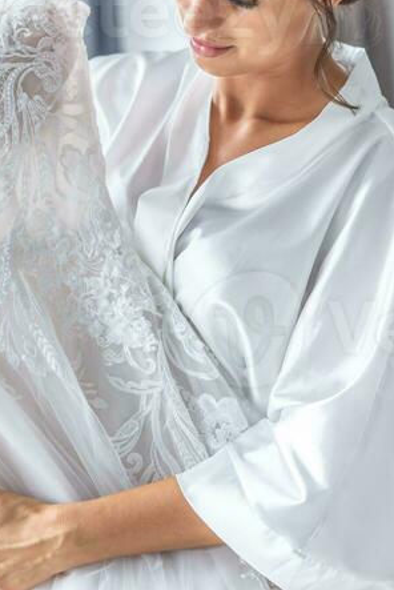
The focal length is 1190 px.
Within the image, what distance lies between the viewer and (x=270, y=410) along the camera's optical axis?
1176 mm

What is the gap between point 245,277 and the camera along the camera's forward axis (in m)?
1.19

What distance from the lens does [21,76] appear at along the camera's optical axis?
111 cm

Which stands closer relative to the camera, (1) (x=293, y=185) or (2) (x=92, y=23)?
(1) (x=293, y=185)

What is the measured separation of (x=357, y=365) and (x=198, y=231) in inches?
8.7

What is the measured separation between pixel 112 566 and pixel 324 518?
0.68 ft

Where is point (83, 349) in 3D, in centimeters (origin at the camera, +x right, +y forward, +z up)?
(-11, 118, -5)

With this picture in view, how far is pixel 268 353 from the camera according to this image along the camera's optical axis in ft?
3.94

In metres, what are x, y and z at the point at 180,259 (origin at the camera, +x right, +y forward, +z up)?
(-0.02, 1.22, 0.04)

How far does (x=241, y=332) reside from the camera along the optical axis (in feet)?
3.89

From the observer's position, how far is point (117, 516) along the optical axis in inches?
43.7

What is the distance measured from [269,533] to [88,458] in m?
0.19

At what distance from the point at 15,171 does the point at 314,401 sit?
0.36 meters

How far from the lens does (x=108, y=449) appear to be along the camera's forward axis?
115 centimetres

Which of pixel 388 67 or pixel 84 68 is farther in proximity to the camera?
pixel 388 67

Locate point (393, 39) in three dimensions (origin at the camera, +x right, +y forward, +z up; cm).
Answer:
(30, 187, 39)

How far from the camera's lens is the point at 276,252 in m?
1.20

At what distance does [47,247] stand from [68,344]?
0.32 feet

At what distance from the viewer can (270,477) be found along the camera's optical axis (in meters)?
1.11

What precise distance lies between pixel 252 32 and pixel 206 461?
0.43m

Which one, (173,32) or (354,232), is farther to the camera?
(173,32)
